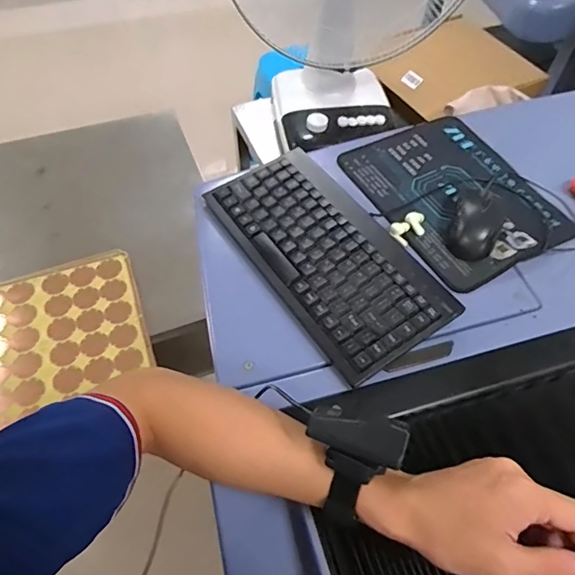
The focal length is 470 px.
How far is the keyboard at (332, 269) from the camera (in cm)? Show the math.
Endpoints: (258, 166), (407, 353)
True size ~ 27.0 cm
Size in pixels = sqrt((407 - 258)**2 + (353 - 166)**2) = 239 px
Depth = focal length * true size / size in pixels = 470 * 27.0 / 239 = 53.1 cm
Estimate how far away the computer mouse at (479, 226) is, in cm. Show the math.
Endpoints: (488, 190), (465, 261)
True size ~ 8.9 cm
Size in pixels = sqrt((488 - 465)**2 + (261 - 190)**2) = 75 px
Depth = focal length * true size / size in pixels = 470 * 8.9 / 75 = 55.8 cm
